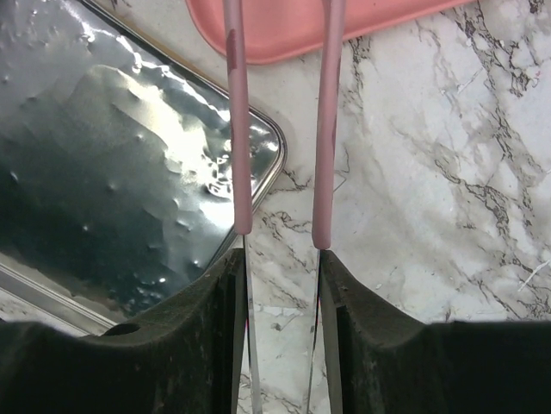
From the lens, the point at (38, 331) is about 3.5 centimeters away.
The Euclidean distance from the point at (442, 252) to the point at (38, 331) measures 23.3 centimeters.
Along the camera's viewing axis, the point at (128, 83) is 21.0 centimeters out.
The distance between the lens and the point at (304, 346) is 25.8 centimeters.
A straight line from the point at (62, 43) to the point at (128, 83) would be 4.0 centimeters long.
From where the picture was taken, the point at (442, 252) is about 23.0 centimeters away.
